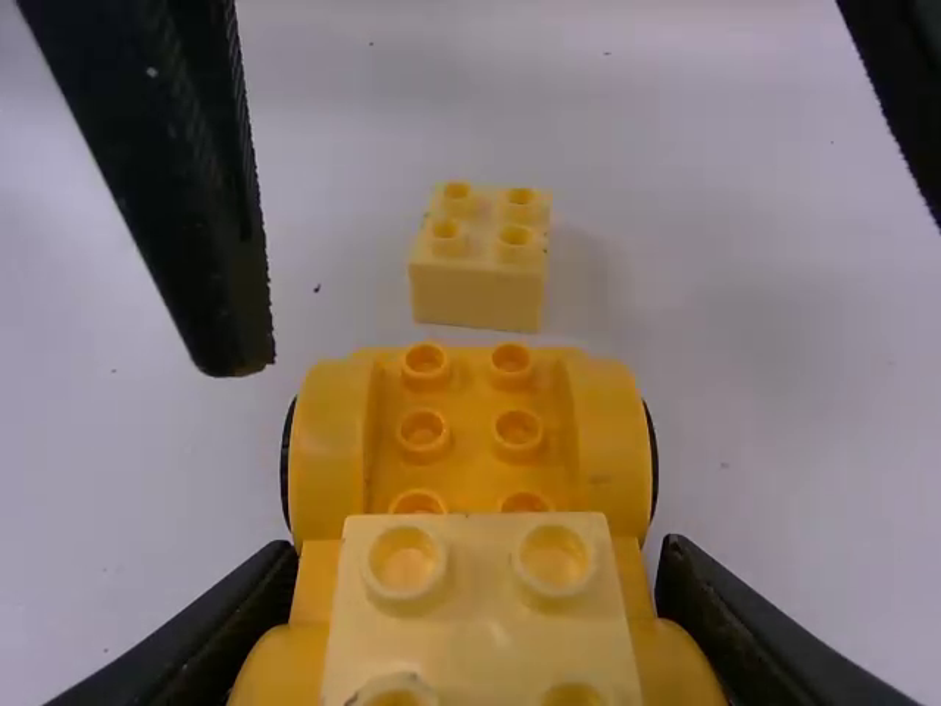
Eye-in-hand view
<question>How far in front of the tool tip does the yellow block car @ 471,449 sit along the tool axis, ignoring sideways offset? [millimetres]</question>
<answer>Roughly 10 millimetres.</answer>
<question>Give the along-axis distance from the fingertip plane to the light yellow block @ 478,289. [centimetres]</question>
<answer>Roughly 6.3 centimetres.</answer>
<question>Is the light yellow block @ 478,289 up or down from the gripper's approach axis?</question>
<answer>Up.</answer>
